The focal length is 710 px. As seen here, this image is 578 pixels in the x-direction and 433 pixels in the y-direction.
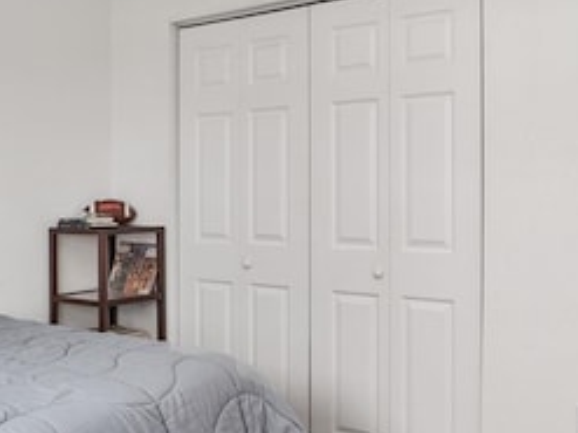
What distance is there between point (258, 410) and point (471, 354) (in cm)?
101

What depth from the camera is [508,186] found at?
8.35 ft

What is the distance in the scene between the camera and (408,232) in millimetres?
2835

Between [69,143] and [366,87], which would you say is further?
[69,143]

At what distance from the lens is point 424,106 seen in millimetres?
2768

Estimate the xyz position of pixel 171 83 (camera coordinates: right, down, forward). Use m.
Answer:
(-0.58, -0.67, 3.53)

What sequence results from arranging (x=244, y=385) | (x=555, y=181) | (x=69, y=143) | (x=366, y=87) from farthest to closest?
(x=69, y=143) → (x=366, y=87) → (x=555, y=181) → (x=244, y=385)

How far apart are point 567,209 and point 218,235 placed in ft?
5.36

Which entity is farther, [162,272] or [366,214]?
[162,272]

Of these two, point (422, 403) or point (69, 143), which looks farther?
point (69, 143)

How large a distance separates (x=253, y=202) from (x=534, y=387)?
4.74 feet

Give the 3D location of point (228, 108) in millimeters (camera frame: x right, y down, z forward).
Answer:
(-288, -515, 3346)

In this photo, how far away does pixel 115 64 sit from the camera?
12.2 ft

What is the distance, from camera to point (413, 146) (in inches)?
110

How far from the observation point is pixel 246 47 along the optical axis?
10.7 feet

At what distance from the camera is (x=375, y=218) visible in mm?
2917

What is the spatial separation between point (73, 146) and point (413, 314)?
1.89 meters

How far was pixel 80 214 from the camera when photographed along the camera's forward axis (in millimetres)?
3597

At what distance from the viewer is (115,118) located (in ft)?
12.3

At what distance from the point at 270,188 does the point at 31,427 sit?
6.07 ft

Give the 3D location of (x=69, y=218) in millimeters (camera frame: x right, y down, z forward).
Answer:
(-1090, 7, 3526)

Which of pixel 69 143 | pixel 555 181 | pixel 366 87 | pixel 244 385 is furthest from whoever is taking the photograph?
pixel 69 143

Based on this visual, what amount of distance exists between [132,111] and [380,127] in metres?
1.44
